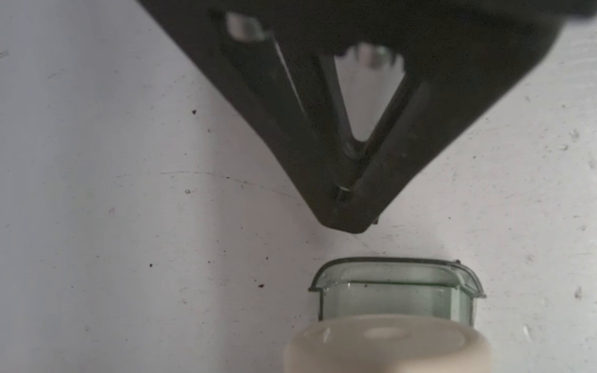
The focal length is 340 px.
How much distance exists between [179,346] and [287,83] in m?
0.143

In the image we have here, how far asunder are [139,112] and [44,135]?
0.062 meters

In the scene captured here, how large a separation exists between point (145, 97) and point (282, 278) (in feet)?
0.361

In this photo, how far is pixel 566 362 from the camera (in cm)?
10.6

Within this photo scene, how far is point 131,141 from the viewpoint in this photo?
0.194 m

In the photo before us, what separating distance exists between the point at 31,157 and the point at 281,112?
0.645ft

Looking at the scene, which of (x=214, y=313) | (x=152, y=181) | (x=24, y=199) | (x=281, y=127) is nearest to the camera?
(x=281, y=127)

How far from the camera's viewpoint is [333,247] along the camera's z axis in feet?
0.479

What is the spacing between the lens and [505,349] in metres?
0.115

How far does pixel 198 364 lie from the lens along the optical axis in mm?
168

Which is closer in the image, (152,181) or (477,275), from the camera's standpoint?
(477,275)

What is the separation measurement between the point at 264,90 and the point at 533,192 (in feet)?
0.341

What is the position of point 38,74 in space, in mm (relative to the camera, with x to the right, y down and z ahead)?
(-136, -54, 223)

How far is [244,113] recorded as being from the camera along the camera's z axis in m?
0.082

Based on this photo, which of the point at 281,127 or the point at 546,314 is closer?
the point at 281,127

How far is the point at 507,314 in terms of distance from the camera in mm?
116

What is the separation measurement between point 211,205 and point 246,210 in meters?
0.019

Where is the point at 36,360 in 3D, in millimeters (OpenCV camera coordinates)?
(-140, 90, 208)

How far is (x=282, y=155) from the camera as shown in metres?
0.092

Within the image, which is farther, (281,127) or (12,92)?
(12,92)

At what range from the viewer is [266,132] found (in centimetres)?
8.5

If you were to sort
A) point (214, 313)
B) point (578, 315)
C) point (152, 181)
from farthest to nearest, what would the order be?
point (152, 181), point (214, 313), point (578, 315)

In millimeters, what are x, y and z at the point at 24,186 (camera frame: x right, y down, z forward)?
(-147, 2, 221)
